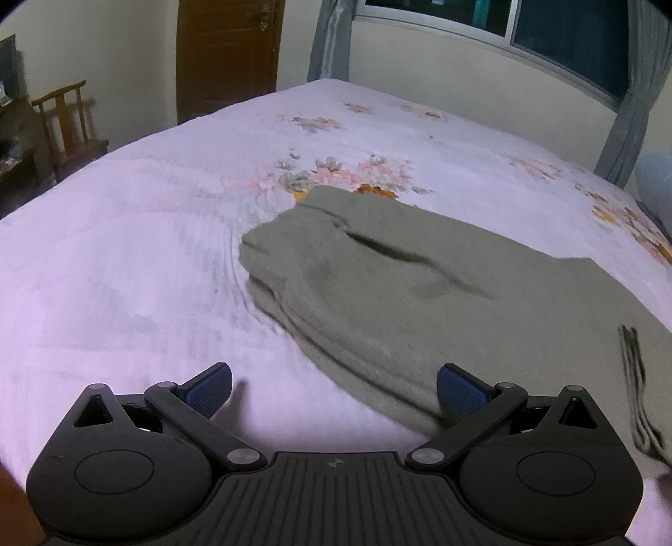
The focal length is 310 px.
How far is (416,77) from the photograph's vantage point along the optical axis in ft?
4.30

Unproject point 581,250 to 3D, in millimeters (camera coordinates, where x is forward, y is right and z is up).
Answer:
(350, 347, 59)

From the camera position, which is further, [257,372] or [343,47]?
[343,47]

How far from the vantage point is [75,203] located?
268 millimetres

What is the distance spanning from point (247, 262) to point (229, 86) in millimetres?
1971

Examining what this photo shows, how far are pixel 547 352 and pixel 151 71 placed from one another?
242.3cm

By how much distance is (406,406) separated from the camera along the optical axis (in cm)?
15.6

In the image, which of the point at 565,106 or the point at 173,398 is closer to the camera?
the point at 173,398

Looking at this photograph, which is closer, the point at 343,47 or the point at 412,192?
the point at 412,192

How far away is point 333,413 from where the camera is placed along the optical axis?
158 millimetres

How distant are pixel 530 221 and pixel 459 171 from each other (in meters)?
0.16

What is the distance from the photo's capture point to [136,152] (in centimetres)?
37.9

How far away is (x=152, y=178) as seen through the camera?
1.060 feet

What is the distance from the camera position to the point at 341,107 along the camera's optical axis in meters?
0.70

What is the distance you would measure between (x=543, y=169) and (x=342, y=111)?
20.50 inches

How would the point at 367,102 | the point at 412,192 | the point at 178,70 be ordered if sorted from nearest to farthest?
the point at 412,192, the point at 367,102, the point at 178,70

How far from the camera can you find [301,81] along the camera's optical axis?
4.833 feet

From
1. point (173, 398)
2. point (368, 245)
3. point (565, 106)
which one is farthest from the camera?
point (565, 106)

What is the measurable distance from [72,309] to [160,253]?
0.09 meters

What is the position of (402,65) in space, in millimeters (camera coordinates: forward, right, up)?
(1289, 327, 1156)

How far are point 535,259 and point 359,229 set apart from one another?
18.8 cm

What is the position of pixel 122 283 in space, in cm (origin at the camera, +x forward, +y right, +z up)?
(20.1, -16.6, 0.6)

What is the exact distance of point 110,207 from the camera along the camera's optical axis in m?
0.27
